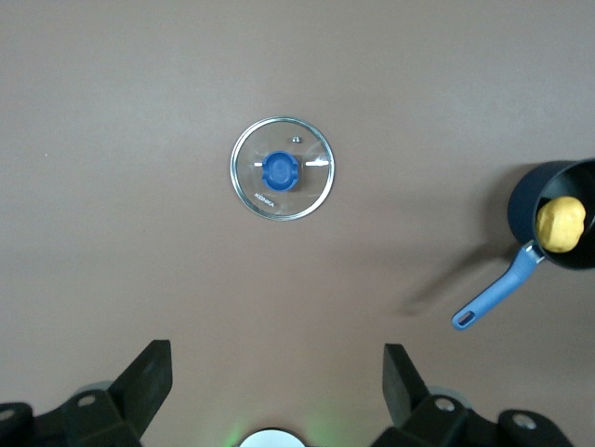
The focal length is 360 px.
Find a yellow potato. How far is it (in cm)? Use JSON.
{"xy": [561, 218], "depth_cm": 53.8}
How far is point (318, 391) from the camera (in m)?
0.672
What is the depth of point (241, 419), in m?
0.686
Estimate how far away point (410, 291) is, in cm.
63.5
